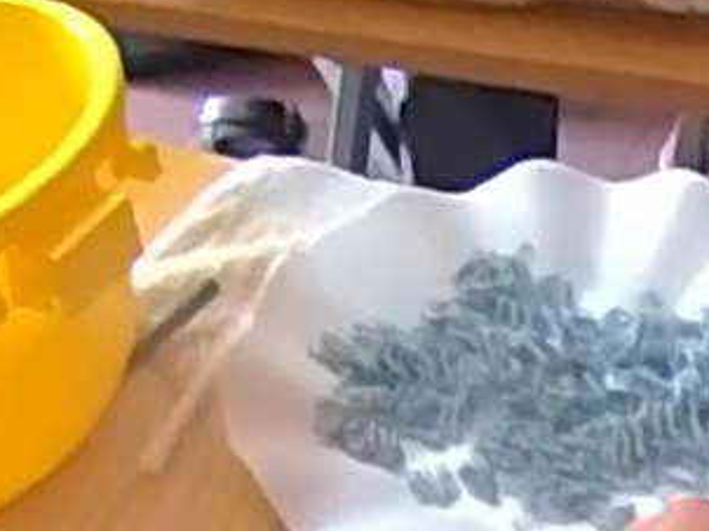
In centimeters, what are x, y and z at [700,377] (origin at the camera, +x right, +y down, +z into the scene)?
(9.9, 3.2, 46.8)

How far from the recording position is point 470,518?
1.459ft

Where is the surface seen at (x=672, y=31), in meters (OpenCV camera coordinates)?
(0.126, -0.093, 0.655)

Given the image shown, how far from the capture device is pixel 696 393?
464 millimetres

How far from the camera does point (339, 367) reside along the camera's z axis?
0.484m

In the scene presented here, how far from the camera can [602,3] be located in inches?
25.82

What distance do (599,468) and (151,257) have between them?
0.182 meters

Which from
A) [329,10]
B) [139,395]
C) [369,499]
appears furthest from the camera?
[329,10]

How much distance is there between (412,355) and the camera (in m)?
0.488

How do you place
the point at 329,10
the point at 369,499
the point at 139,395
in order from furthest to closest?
1. the point at 329,10
2. the point at 139,395
3. the point at 369,499

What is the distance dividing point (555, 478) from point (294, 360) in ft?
0.278

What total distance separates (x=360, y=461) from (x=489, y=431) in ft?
0.124

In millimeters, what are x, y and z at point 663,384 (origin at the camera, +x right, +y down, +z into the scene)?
(87, 33, 464)

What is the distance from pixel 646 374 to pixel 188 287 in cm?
15.5

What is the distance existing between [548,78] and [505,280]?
182 mm

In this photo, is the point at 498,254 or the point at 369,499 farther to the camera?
the point at 498,254

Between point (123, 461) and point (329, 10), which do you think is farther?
point (329, 10)

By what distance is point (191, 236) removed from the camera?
1.853 ft

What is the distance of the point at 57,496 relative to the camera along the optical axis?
469 millimetres

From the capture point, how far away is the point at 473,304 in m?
0.507

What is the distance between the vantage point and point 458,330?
494 millimetres

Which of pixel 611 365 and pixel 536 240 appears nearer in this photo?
pixel 611 365

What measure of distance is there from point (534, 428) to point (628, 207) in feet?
0.339
